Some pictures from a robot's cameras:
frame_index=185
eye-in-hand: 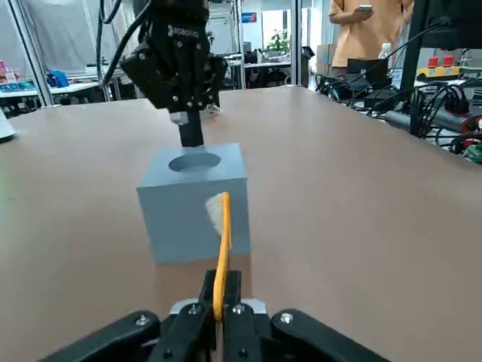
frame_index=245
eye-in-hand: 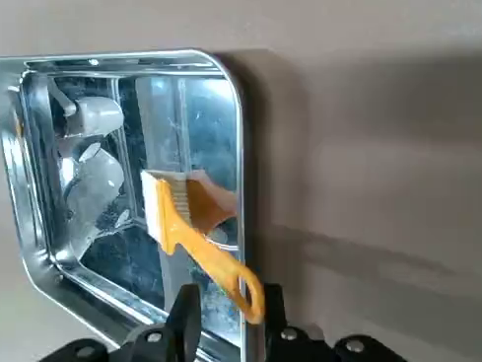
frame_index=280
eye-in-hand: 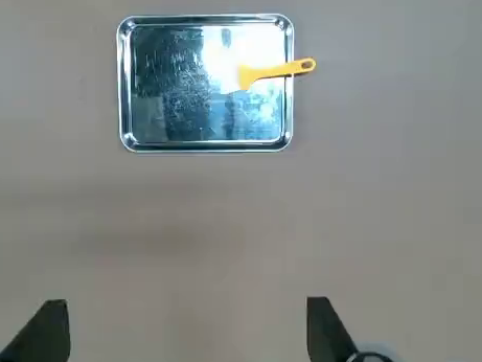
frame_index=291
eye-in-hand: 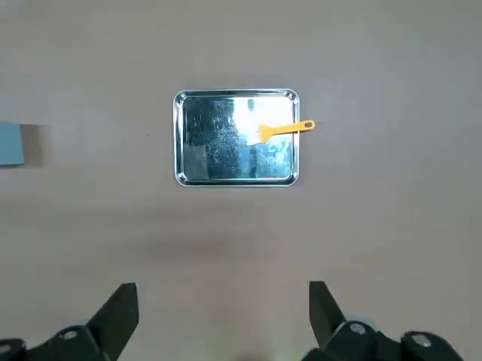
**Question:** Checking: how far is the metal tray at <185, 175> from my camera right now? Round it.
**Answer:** 65 centimetres.

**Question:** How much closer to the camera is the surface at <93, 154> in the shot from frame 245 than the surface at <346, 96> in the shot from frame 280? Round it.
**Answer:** 35 centimetres.

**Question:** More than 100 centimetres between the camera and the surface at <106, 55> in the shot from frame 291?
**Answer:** No.

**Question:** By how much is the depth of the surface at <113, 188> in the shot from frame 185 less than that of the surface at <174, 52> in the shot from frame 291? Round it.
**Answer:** 19 centimetres.

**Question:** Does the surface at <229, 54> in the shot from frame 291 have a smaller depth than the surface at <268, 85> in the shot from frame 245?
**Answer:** No.

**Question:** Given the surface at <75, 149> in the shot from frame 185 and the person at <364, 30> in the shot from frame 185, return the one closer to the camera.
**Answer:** The surface at <75, 149> in the shot from frame 185.

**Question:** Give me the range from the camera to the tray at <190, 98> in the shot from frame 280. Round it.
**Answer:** 62 centimetres.

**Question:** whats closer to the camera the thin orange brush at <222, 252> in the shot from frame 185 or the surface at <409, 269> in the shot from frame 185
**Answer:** The thin orange brush at <222, 252> in the shot from frame 185.

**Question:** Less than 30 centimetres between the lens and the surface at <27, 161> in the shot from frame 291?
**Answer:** No.

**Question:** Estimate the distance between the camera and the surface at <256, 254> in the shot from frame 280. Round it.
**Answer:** 67 centimetres.

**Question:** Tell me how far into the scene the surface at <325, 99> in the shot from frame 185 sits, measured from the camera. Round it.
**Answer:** 98 centimetres.

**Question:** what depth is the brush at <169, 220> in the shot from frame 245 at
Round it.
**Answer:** 19 centimetres.

